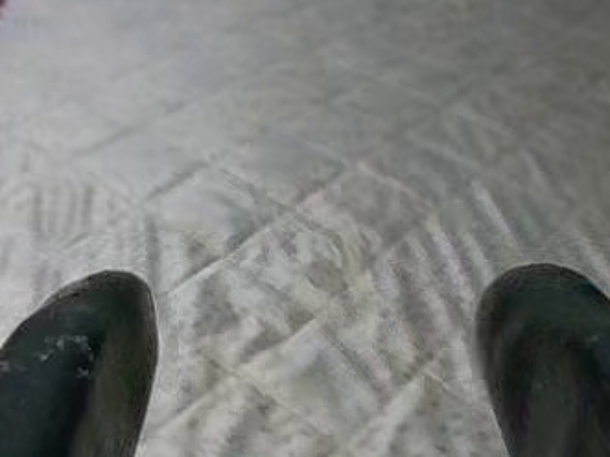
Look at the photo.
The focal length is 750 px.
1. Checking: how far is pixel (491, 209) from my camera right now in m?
0.728 m
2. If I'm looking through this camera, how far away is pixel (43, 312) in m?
0.081 m
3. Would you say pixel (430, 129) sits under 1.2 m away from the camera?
Yep
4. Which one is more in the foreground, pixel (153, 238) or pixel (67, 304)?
Pixel (67, 304)
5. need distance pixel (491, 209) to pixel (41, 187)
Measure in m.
0.418 m
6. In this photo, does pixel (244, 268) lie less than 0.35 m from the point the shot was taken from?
Nope
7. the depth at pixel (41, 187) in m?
0.665 m
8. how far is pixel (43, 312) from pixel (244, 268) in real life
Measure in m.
0.534 m
